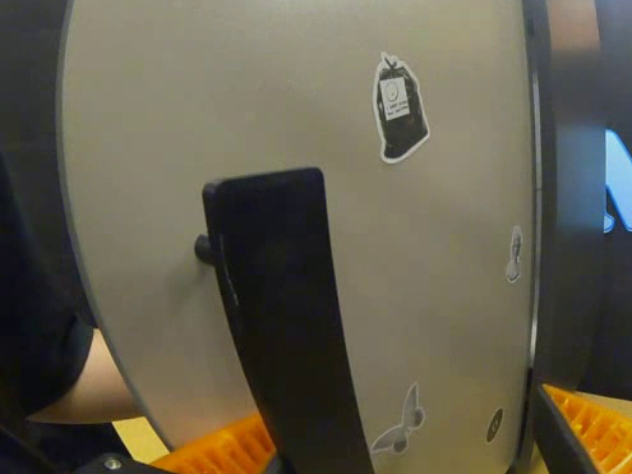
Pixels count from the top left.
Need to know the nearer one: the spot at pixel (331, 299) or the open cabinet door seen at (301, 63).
spot at pixel (331, 299)

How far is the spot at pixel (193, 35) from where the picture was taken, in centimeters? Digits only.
10.1

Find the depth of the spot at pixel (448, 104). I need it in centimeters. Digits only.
20.4

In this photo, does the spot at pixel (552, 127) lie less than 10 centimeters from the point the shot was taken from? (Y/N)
N.

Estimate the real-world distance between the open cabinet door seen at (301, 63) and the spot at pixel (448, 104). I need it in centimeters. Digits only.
10.7

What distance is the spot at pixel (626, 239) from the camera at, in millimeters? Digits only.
781

